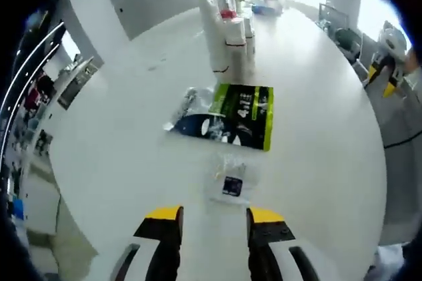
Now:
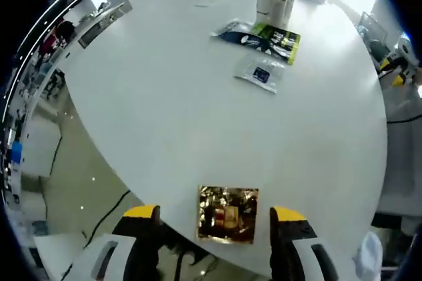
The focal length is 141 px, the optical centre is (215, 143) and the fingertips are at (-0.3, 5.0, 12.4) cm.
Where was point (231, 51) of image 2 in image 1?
[193, 151]
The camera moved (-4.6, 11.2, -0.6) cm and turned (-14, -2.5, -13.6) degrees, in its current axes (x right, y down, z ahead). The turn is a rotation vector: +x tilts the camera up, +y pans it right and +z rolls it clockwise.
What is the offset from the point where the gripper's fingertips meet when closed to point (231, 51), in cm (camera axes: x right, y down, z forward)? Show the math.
In image 1: (193, 151)
Lens distortion: too large to triangulate
Estimated depth ≈ 19.3 cm
Right of the camera ≈ 2.6 cm
Down from the camera ≈ -15.0 cm
Offset = (right, down, depth) − fingertips = (2.6, -15.0, 19.3) − (-0.3, 5.0, 12.4) = (2.9, -20.0, 6.9) cm
Between the fingers? no
